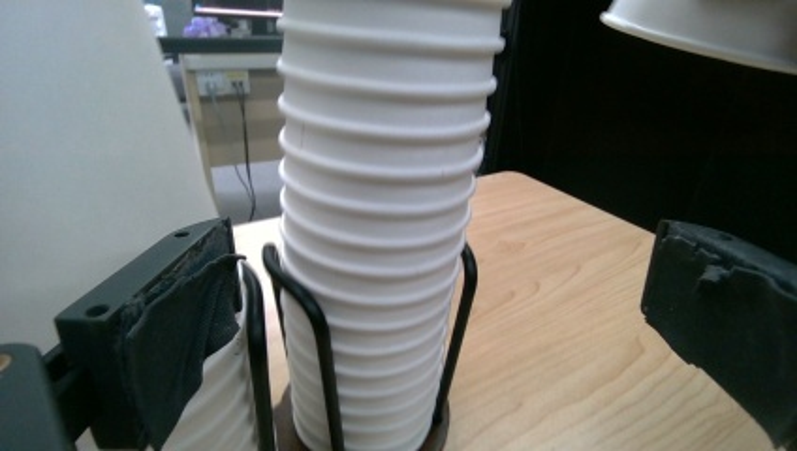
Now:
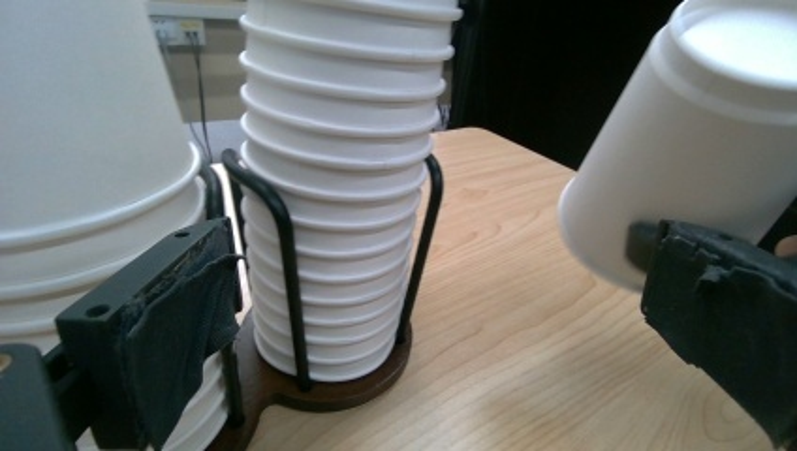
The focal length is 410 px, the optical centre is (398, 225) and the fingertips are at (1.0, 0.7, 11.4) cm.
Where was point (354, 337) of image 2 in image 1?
[390, 408]
